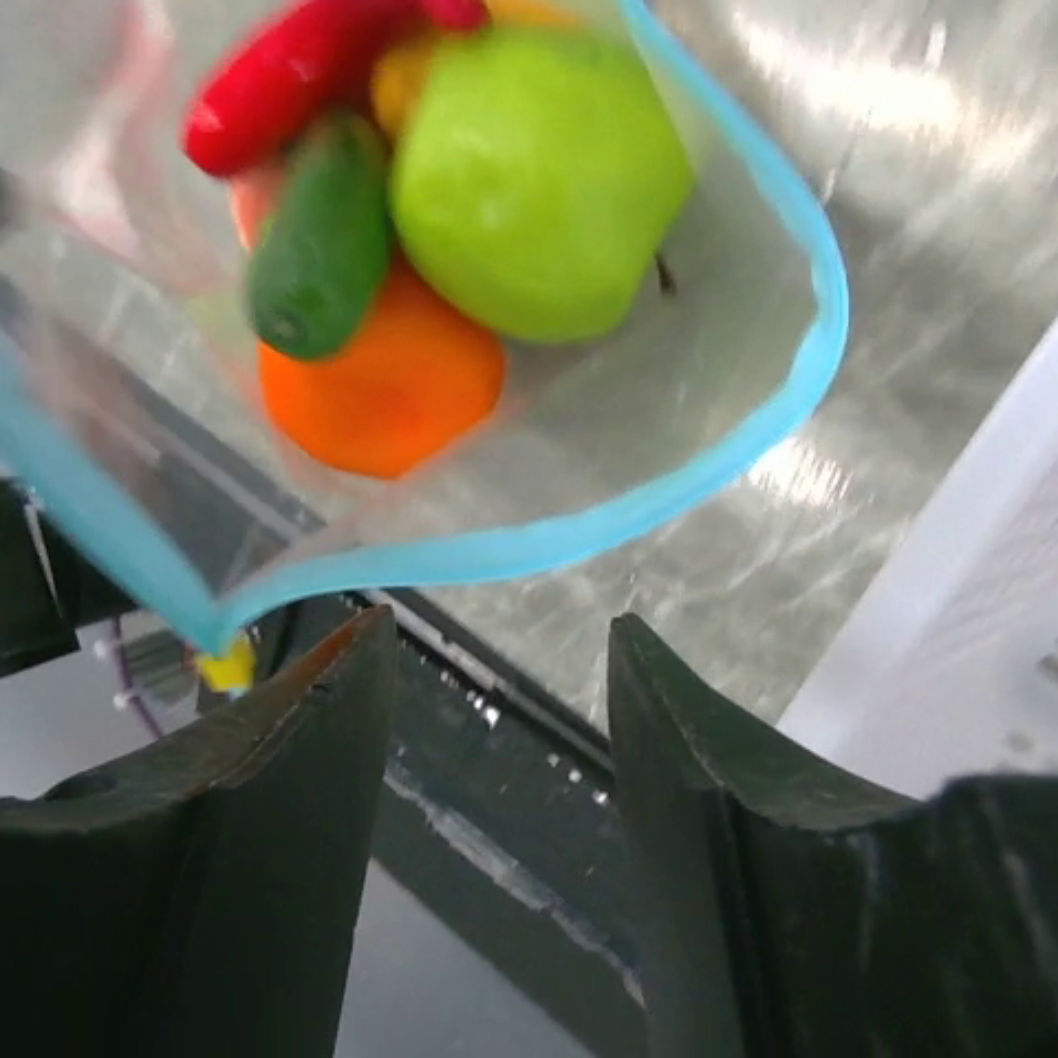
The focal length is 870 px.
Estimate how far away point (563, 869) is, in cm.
37.0
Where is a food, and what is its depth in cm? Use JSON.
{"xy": [318, 270], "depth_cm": 20.0}
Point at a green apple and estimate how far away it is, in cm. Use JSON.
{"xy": [543, 175], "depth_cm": 19.6}
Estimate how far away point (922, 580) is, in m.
0.168
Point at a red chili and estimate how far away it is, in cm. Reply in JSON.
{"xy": [307, 60], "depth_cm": 27.1}
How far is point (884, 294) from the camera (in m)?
0.258
